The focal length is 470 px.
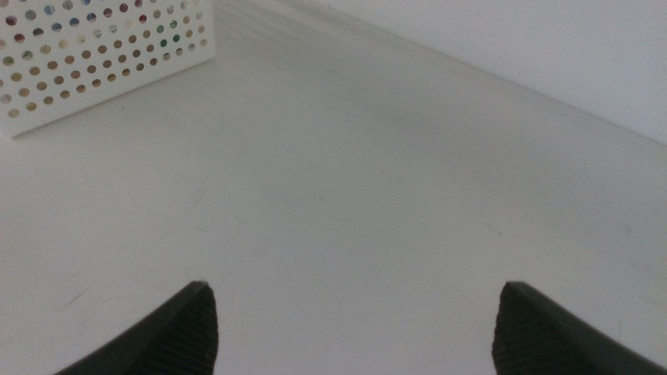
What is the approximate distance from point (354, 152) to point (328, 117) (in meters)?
0.065

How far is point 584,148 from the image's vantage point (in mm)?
467

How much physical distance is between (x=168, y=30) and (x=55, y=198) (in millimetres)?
218

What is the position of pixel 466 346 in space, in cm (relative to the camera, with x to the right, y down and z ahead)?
(9.2, 10.2, 31.0)

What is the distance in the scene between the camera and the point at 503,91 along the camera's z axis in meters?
0.541

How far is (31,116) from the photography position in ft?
1.477

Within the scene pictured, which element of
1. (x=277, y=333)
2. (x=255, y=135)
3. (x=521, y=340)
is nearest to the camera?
(x=521, y=340)

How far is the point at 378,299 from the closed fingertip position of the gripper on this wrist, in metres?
0.222

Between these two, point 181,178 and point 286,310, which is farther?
point 181,178

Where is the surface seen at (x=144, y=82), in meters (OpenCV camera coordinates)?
(-0.202, -0.119, 0.524)

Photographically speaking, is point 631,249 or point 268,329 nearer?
point 268,329

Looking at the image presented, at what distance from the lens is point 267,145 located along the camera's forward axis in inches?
18.13

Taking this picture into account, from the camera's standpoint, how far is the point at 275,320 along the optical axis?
0.320m

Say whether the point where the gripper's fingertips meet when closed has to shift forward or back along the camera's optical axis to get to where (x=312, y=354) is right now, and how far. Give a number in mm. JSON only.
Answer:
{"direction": "forward", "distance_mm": 184}

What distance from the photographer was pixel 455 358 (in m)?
0.303

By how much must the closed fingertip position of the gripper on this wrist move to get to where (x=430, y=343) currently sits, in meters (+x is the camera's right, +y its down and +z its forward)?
(0.061, 0.069, 0.192)

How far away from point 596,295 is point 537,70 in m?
0.279

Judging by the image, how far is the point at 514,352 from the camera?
0.350ft

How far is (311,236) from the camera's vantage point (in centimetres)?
37.6

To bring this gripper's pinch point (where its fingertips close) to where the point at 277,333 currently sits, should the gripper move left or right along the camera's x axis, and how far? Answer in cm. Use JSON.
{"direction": "left", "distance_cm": 4.0}

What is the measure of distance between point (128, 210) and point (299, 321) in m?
0.177

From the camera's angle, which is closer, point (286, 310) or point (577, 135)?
point (286, 310)

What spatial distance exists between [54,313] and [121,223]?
85mm

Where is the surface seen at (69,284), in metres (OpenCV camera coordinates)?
(-0.183, 0.068, 0.337)

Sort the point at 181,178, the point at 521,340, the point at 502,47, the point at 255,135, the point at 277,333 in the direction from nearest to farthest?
the point at 521,340 < the point at 277,333 < the point at 181,178 < the point at 255,135 < the point at 502,47

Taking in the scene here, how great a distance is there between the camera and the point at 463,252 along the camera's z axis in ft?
1.205

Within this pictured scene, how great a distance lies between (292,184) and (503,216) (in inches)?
7.21
